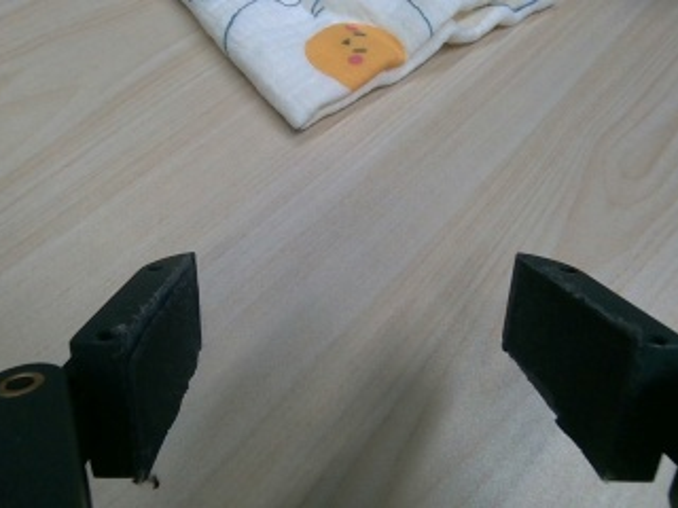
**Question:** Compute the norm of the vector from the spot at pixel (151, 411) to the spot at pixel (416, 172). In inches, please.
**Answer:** 4.5in.

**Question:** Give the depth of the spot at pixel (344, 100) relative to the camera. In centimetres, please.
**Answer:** 16.2cm.

